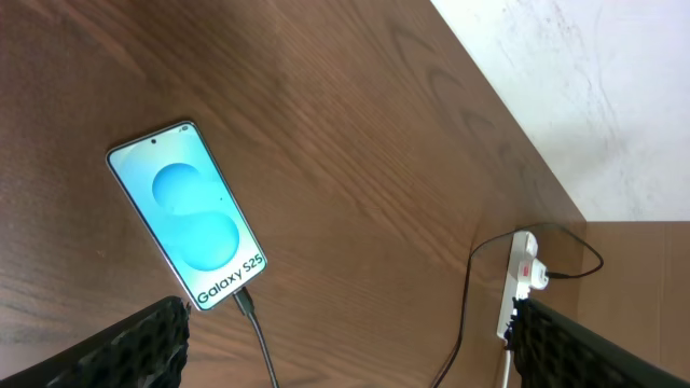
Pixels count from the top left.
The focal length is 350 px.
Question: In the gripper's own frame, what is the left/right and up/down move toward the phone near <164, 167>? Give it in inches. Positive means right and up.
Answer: [-5.5, -1.0]

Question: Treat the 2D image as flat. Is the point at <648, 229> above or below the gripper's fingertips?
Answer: above

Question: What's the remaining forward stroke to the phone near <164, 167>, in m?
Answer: 0.177

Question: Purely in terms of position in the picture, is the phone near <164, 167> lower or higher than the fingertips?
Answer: higher

